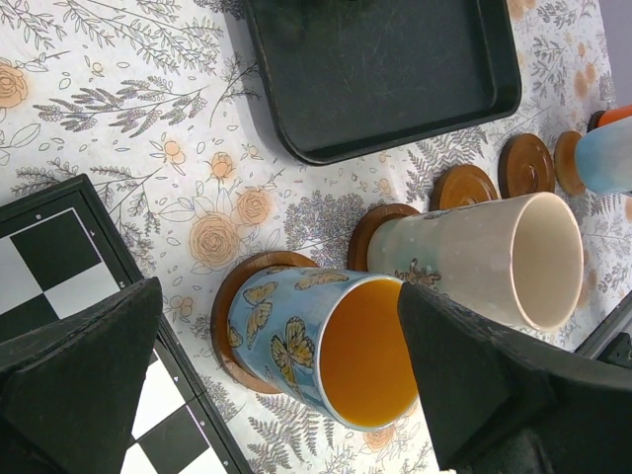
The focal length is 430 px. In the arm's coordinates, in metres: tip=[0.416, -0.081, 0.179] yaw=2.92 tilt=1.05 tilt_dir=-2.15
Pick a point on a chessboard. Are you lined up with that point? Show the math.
Chessboard: at (4, 274)
Where the gripper would land, going straight down: (158, 284)
Offset right in the picture ≈ -0.089 m
Offset up in the picture ≈ 0.007 m
Picture right, in the arm's axes = (cos(yaw), sin(yaw)) = (cos(2.92), sin(2.92)) = (-0.976, 0.220)
Picture up, in the arm's axes = (-sin(yaw), cos(yaw)) = (-0.220, -0.976)
Move = offset right × picture right + offset up × picture up = -0.089 × (-0.976, 0.220) + 0.007 × (-0.220, -0.976) = (0.085, -0.026) m
New position = tip + move = (0.416, -0.081) + (0.085, -0.026) = (0.501, -0.107) m
Distance to move = √(0.085² + (-0.026)²) = 0.089 m
Lined up (within 0.02 m)? 0.089 ≥ 0.02, so no
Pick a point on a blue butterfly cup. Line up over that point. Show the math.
Blue butterfly cup: at (283, 318)
Where the gripper would land, going straight down: (158, 284)
Offset right in the picture ≈ 0.047 m
Offset up in the picture ≈ -0.018 m
Picture right, in the arm's axes = (cos(yaw), sin(yaw)) = (cos(2.92), sin(2.92)) = (-0.976, 0.220)
Picture up, in the arm's axes = (-sin(yaw), cos(yaw)) = (-0.220, -0.976)
Move = offset right × picture right + offset up × picture up = 0.047 × (-0.976, 0.220) + (-0.018) × (-0.220, -0.976) = (-0.042, 0.028) m
New position = tip + move = (0.416, -0.081) + (-0.042, 0.028) = (0.374, -0.053) m
Distance to move = √((-0.042)² + 0.028²) = 0.050 m
Lined up before the move (within 0.02 m)? 0.050 ≥ 0.02, so no
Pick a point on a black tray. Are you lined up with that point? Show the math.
Black tray: at (391, 73)
Where the gripper would land, going straight down: (158, 284)
Offset right in the picture ≈ 0.215 m
Offset up in the picture ≈ 0.200 m
Picture right, in the arm's axes = (cos(yaw), sin(yaw)) = (cos(2.92), sin(2.92)) = (-0.976, 0.220)
Picture up, in the arm's axes = (-sin(yaw), cos(yaw)) = (-0.220, -0.976)
Move = offset right × picture right + offset up × picture up = 0.215 × (-0.976, 0.220) + 0.200 × (-0.220, -0.976) = (-0.254, -0.148) m
New position = tip + move = (0.416, -0.081) + (-0.254, -0.148) = (0.162, -0.229) m
Distance to move = √((-0.254)² + (-0.148)²) = 0.294 m
Lined up (within 0.02 m)? 0.294 ≥ 0.02, so no
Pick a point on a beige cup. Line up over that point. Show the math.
Beige cup: at (493, 252)
Where the gripper would land, going straight down: (158, 284)
Offset right in the picture ≈ 0.172 m
Offset up in the picture ≈ 0.020 m
Picture right, in the arm's axes = (cos(yaw), sin(yaw)) = (cos(2.92), sin(2.92)) = (-0.976, 0.220)
Picture up, in the arm's axes = (-sin(yaw), cos(yaw)) = (-0.220, -0.976)
Move = offset right × picture right + offset up × picture up = 0.172 × (-0.976, 0.220) + 0.020 × (-0.220, -0.976) = (-0.172, 0.018) m
New position = tip + move = (0.416, -0.081) + (-0.172, 0.018) = (0.244, -0.063) m
Distance to move = √((-0.172)² + 0.018²) = 0.173 m
Lined up before the move (within 0.02 m)? 0.173 ≥ 0.02, so no
